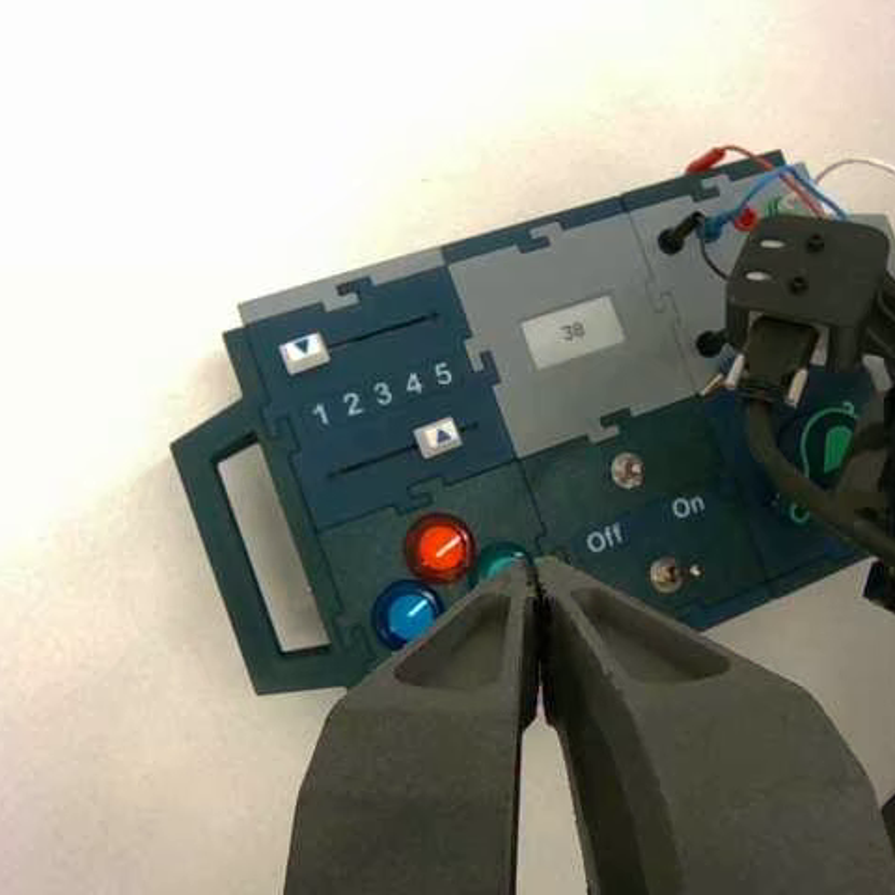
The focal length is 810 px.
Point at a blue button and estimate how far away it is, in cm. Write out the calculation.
Pixel: (407, 610)
Edge pixels: (378, 637), (428, 587)
Size in pixels = √((428 − 378)² + (637 − 587)²) = 71 px
Physical size ≈ 3.1 cm
Depth = focal length × physical size ÷ size in pixels = 810 × 3.1 ÷ 71 = 35.4 cm
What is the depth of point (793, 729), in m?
0.077
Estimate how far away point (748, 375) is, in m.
0.273
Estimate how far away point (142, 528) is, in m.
0.427
